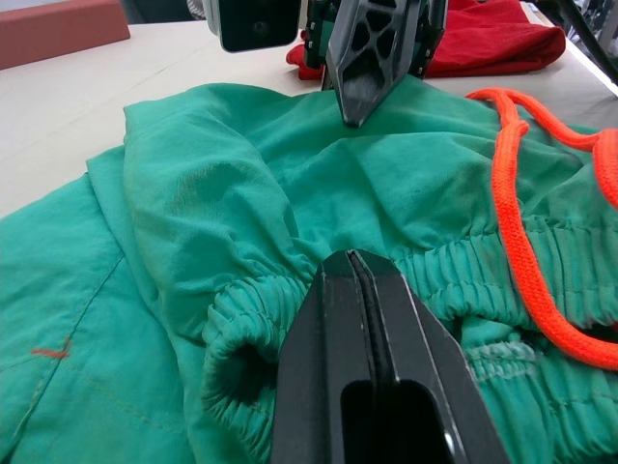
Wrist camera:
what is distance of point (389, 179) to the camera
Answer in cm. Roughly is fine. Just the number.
11
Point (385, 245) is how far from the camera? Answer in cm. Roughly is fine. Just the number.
11
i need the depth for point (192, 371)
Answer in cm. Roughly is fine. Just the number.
8
